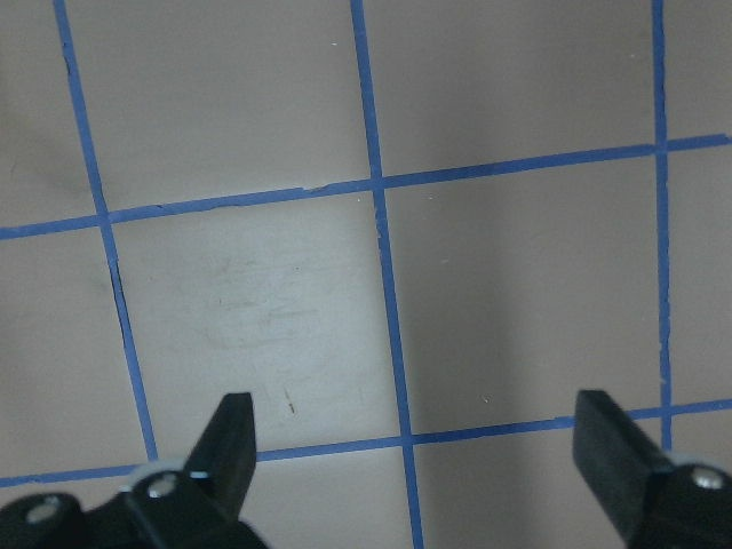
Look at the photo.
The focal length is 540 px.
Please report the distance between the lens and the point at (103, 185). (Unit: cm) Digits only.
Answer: 45.6
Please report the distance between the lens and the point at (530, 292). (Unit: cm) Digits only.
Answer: 47.2
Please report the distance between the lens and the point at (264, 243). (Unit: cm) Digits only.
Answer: 46.5
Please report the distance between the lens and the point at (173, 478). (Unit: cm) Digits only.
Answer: 10.2
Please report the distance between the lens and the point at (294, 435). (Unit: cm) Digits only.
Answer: 49.9
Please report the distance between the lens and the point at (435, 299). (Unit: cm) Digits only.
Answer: 47.4
